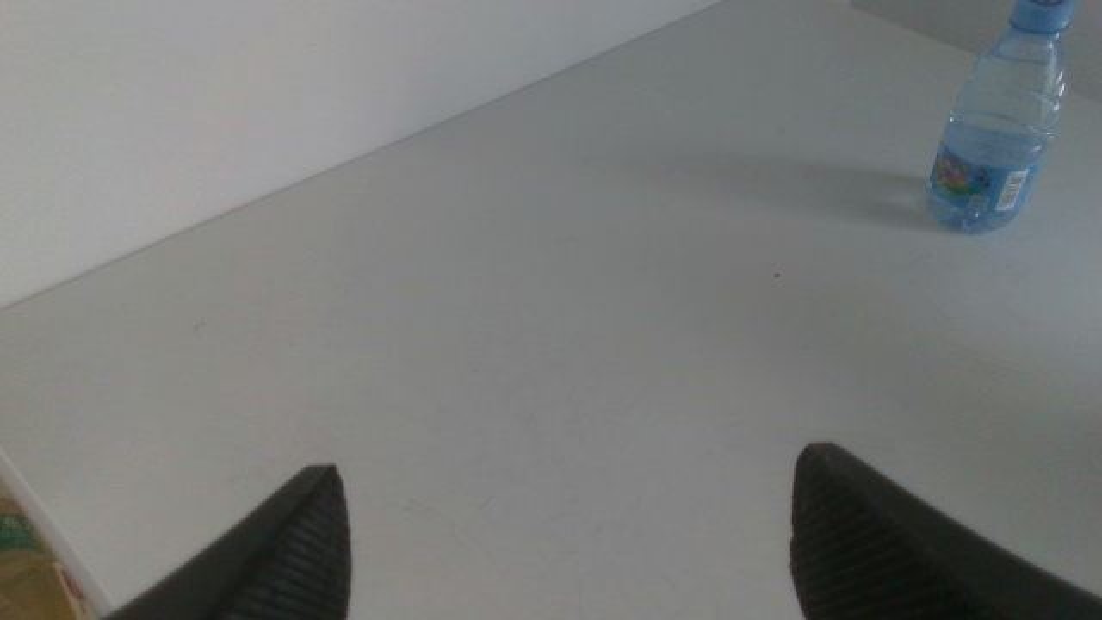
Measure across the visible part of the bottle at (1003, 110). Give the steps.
True span ≈ 6.4 cm
Edges: (960, 93), (1053, 130)
Apparent span = sqrt((1053 - 960)^2 + (130 - 93)^2) = 100 px
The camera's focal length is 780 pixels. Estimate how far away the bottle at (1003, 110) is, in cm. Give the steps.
Depth = focal length * true span / apparent span = 780 * 6.4 / 100 = 49.9 cm
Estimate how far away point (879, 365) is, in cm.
48.8
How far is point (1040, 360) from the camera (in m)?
0.480
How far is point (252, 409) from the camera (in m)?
0.508
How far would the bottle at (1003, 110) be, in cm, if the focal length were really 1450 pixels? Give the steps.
Depth = focal length * true span / apparent span = 1450 * 6.4 / 100 = 92.8 cm
